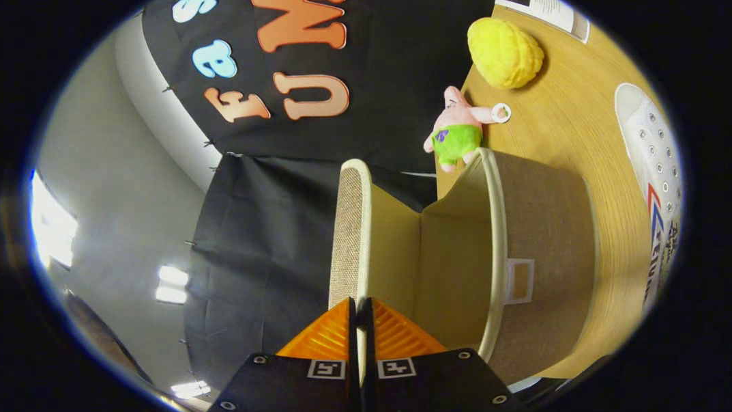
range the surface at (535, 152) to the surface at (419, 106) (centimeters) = 61.4
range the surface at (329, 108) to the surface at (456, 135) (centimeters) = 63.9
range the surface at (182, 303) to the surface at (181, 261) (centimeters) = 115.9
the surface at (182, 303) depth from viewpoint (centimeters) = 80.4
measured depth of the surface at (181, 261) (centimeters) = 161.3
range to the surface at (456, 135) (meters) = 0.427
